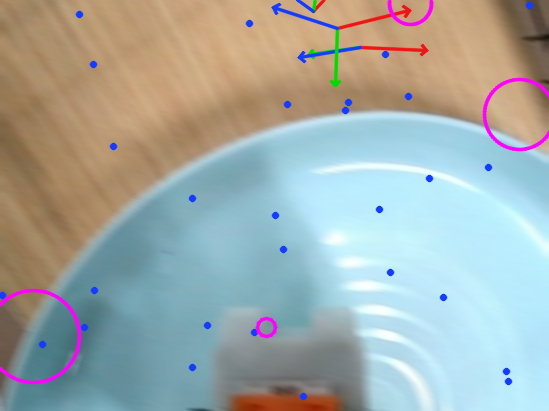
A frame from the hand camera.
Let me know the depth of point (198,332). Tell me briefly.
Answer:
About 16 centimetres.
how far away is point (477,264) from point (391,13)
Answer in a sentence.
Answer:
The distance is about 7 centimetres.
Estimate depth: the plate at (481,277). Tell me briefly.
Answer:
Somewhere near 17 centimetres.
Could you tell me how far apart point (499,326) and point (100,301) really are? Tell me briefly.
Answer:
11 centimetres
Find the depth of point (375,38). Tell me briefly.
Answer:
Roughly 16 centimetres.
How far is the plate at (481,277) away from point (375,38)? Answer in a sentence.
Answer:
My estimate is 7 centimetres.
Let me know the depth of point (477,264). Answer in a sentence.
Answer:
The camera is 17 centimetres from point (477,264).
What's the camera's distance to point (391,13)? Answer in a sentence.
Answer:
The depth is 16 centimetres.
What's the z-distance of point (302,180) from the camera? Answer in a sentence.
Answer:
I'd estimate 15 centimetres.
